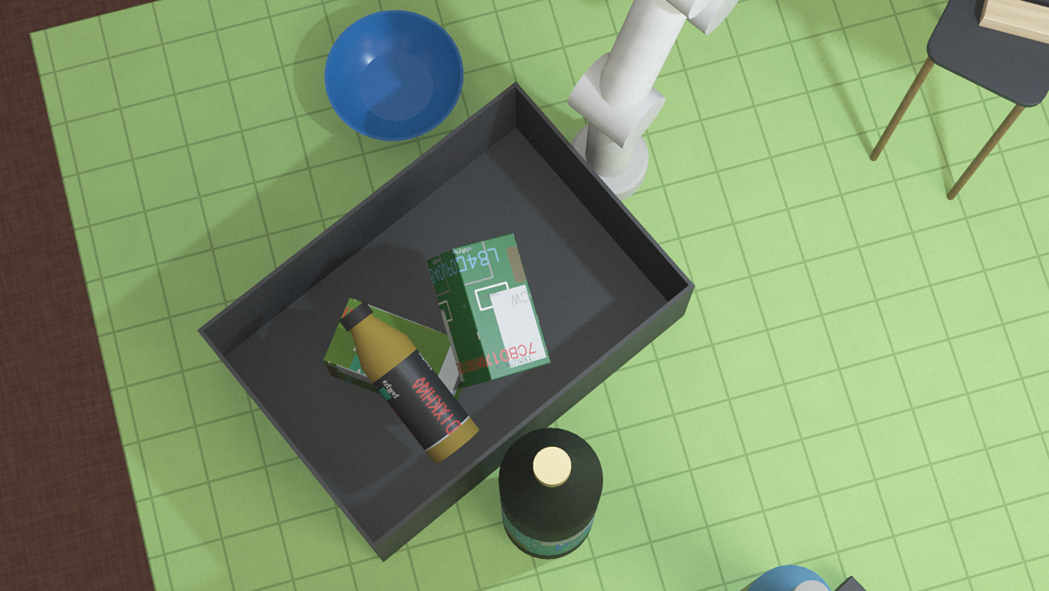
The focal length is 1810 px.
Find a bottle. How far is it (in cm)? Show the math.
Pixel: (549, 492)
Edges: (500, 493), (601, 493)
Size in pixels = 601 - 500 = 101 px
Actual size ≈ 8.4 cm
Distance = focal length · actual size / size in pixels = 1810 · 8.4 / 101 = 150.5 cm
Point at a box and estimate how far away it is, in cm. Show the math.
Pixel: (488, 310)
Edges: (468, 244), (506, 375)
Size in pixels = √((506 - 468)² + (375 - 244)²) = 136 px
Actual size ≈ 12.3 cm
Distance = focal length · actual size / size in pixels = 1810 · 12.3 / 136 = 163.7 cm
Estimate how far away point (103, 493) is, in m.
2.476
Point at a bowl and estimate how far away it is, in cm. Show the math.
Pixel: (393, 75)
Edges: (324, 75), (463, 75)
Size in pixels = 463 - 324 = 139 px
Actual size ≈ 13.9 cm
Distance = focal length · actual size / size in pixels = 1810 · 13.9 / 139 = 181.0 cm
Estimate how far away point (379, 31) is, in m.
1.844
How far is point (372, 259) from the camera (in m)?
1.803
